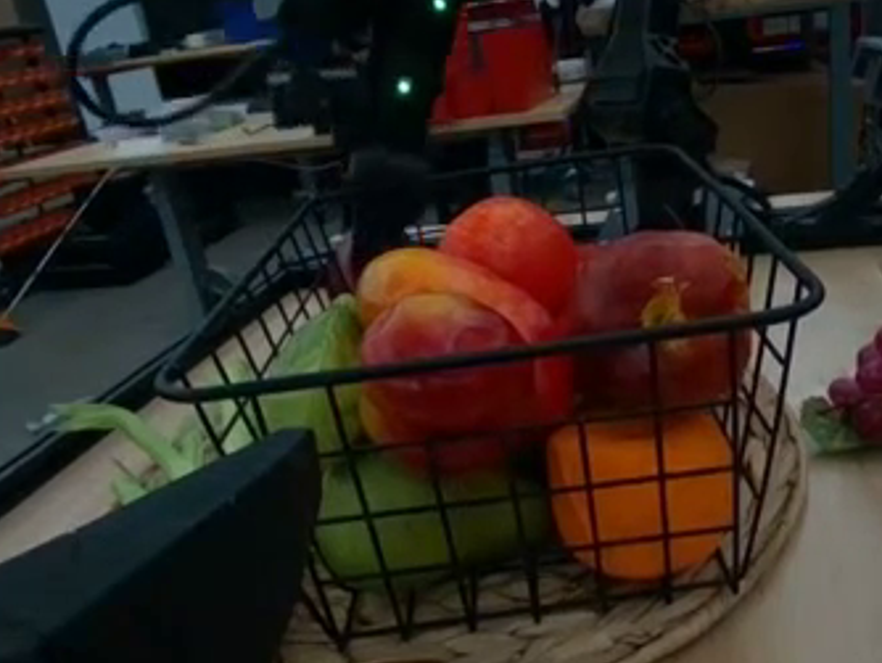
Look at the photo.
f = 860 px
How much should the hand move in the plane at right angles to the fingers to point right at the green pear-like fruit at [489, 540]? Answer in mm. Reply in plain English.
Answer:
37 millimetres to the left and 137 millimetres down to line up with the green pear-like fruit at [489, 540].
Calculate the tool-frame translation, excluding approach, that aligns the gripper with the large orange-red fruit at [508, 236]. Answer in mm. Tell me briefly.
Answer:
Go 33 millimetres to the left and 37 millimetres down.
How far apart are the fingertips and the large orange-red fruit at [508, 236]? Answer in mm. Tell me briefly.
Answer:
Around 283 millimetres to the large orange-red fruit at [508, 236].
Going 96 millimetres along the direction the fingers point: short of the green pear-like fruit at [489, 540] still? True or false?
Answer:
True.
